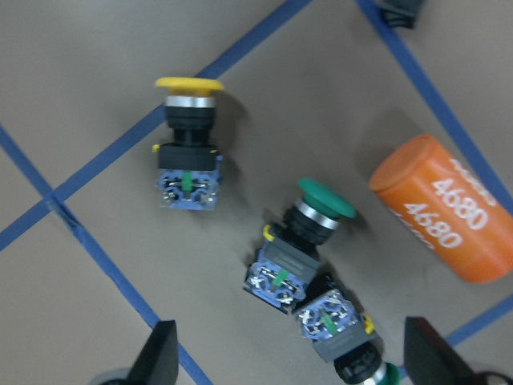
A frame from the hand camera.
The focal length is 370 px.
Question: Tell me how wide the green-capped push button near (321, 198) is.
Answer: I'd say 14 mm.

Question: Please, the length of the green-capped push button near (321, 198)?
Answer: It's 35 mm long.

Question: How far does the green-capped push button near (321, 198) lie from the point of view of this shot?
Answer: About 209 mm.

